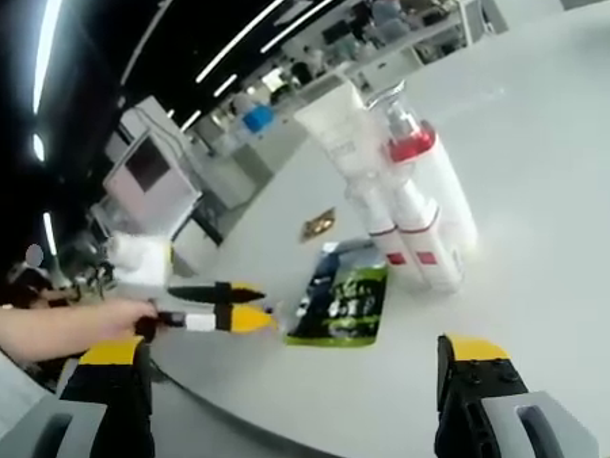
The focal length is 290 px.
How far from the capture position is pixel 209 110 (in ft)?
14.899

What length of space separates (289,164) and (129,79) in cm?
421.8

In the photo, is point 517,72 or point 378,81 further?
point 378,81

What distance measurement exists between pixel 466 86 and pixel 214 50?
4724mm

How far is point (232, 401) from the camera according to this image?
28.0 centimetres

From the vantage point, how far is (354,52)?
4071mm

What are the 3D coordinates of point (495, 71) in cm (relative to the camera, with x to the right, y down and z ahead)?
(46.4, -36.9, 49.9)

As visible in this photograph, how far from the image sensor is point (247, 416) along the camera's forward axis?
0.823ft

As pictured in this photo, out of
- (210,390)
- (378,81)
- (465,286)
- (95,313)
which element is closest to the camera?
(465,286)

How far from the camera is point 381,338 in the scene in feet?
0.786

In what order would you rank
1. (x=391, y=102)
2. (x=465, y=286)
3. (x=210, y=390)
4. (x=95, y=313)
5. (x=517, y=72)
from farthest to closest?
(x=517, y=72), (x=210, y=390), (x=95, y=313), (x=465, y=286), (x=391, y=102)

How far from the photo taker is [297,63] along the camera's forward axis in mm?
4312

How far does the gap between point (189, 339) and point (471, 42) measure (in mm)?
1952

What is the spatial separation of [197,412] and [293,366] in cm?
15.4

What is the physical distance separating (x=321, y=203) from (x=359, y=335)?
332 millimetres

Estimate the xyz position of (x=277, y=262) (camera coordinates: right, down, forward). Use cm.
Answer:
(-4.7, 5.7, 48.5)

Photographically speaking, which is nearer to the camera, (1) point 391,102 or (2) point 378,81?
(1) point 391,102

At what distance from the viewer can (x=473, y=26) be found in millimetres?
1189

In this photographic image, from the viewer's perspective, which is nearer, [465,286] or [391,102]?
[391,102]

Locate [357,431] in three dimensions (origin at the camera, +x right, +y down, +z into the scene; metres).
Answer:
(0.042, 0.157, 0.179)

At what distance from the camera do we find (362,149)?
22.9cm

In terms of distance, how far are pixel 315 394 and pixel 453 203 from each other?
0.672ft

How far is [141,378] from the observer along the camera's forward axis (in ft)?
0.266
